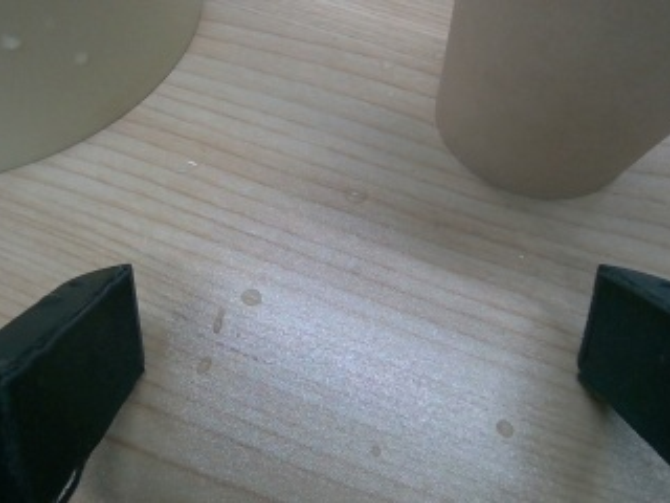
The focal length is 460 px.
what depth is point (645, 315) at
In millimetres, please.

Somewhere near 72 millimetres.

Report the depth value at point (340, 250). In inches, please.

Roughly 4.3 inches.

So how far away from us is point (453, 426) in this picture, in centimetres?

About 9.4 centimetres from the camera.

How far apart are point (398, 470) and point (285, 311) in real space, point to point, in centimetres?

Around 4.0 centimetres, point to point.

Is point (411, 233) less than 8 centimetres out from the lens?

No.

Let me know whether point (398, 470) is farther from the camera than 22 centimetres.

No.

